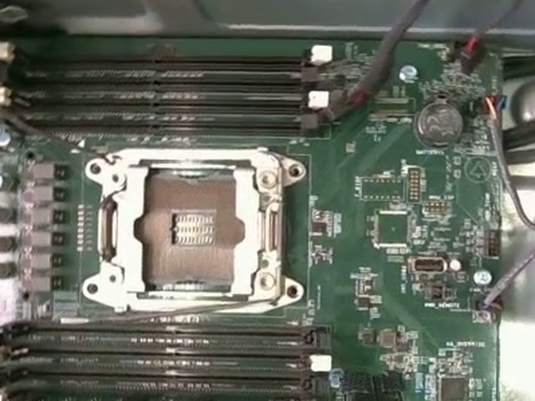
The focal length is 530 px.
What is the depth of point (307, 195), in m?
0.25
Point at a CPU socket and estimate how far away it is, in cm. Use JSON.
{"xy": [191, 230], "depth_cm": 24.6}
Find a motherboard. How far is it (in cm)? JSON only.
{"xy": [172, 259], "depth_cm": 24.5}
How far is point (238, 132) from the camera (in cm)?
24.7
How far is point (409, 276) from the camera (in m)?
0.25
